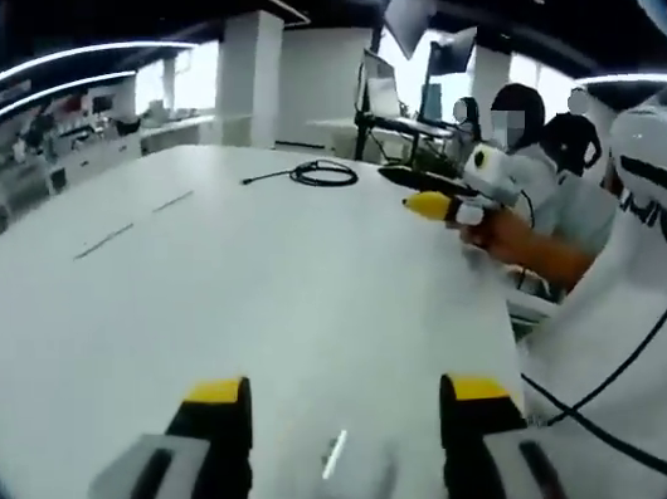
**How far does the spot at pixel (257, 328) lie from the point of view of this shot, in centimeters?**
21.8 centimeters

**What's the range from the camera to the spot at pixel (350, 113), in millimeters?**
4562 millimeters

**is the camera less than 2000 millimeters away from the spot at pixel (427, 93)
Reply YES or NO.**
YES

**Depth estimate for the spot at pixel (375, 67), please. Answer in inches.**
31.3 inches

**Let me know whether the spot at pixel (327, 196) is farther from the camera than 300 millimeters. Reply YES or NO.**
YES

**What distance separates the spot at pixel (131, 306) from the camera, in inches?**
8.5 inches

